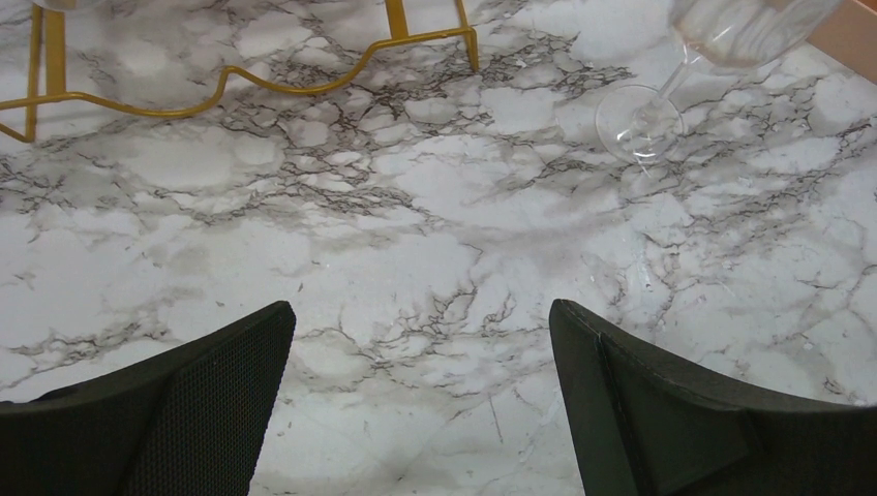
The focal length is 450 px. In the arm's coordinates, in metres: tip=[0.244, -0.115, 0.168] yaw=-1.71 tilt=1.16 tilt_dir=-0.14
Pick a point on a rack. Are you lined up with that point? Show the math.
Rack: at (47, 21)
Where the gripper would land if lowered straight down: (424, 348)
Offset right in the image ≈ -0.257 m
Offset up in the image ≈ 0.212 m
Image right, in the arm's axes = (cos(yaw), sin(yaw)) = (cos(-1.71), sin(-1.71)) = (-0.139, -0.990)
Image up, in the arm's axes = (-sin(yaw), cos(yaw)) = (0.990, -0.139)
Move = offset right * image right + offset up * image up = -0.257 * (-0.139, -0.990) + 0.212 * (0.990, -0.139) = (0.246, 0.225) m
Goal = tip + move = (0.244, -0.115) + (0.246, 0.225) = (0.490, 0.110) m
Distance to move = sqrt(0.246^2 + 0.225^2) = 0.333 m
Lined up (within 0.02 m)? 0.333 >= 0.02, so no
